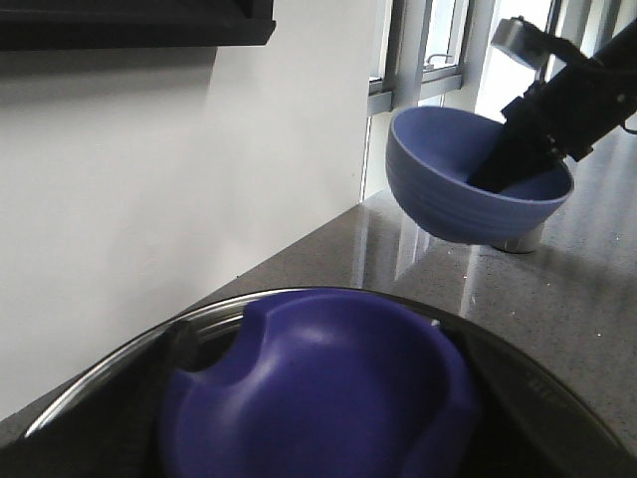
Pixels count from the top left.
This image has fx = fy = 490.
[request] How far away from the fingertips is the dark blue lid knob located at 318,388 (centimetres)? Format: JSON
[reply] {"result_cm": 2.1}
